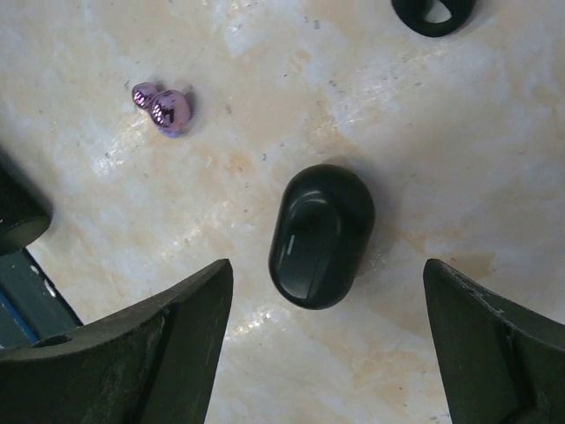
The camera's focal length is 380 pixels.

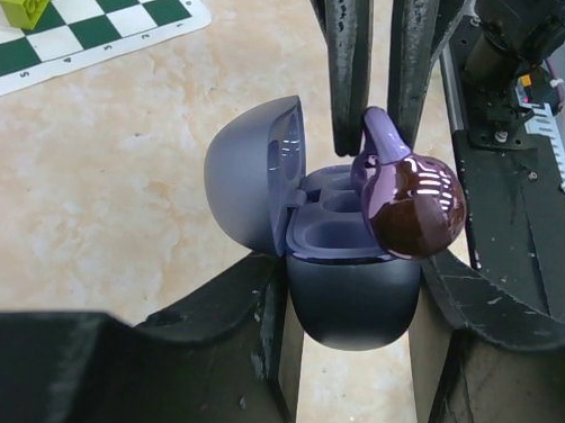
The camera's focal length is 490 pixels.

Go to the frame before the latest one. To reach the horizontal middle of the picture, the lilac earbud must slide right.
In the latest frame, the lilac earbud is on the right.
